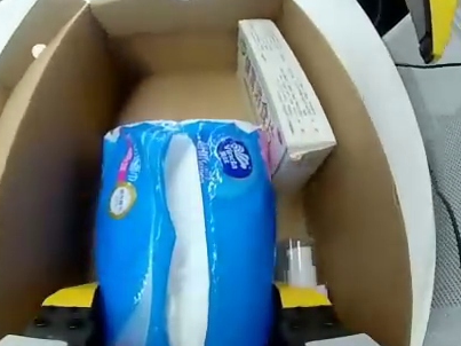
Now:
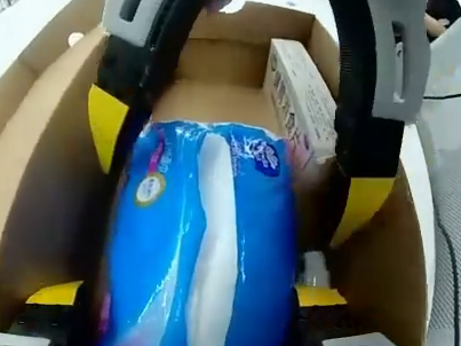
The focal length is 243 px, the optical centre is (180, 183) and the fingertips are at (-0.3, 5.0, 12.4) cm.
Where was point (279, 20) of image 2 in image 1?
out of view
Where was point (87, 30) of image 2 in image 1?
[48, 39]
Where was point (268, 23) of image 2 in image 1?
[233, 4]
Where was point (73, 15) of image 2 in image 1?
[33, 25]
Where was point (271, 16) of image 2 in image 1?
out of view
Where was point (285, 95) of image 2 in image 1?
[256, 82]
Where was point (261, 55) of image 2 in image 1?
[231, 39]
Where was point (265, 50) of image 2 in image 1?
[234, 34]
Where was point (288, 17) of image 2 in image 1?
out of view
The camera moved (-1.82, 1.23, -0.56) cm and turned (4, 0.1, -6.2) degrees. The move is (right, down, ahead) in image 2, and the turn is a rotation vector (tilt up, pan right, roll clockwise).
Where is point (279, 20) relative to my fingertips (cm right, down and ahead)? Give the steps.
In image 1: out of view, so can't triangulate
Depth: about 15.2 cm
Right of the camera: about 8.0 cm
Down from the camera: about -13.2 cm
From the fingertips = (right, down, depth) - fingertips = (8.0, -13.2, 15.2) - (-0.3, 5.0, 12.4) = (8.3, -18.2, 2.8) cm
Is that point where the fingertips would close? no
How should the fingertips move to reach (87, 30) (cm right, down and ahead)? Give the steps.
In image 1: (48, 39)
Lens distortion: too large to triangulate
Depth: about 18.4 cm
Right of the camera: about -8.8 cm
Down from the camera: about -14.5 cm
From the fingertips = (right, down, depth) - fingertips = (-8.8, -14.5, 18.4) - (-0.3, 5.0, 12.4) = (-8.5, -19.5, 6.0) cm
Is that point where the fingertips would close? no
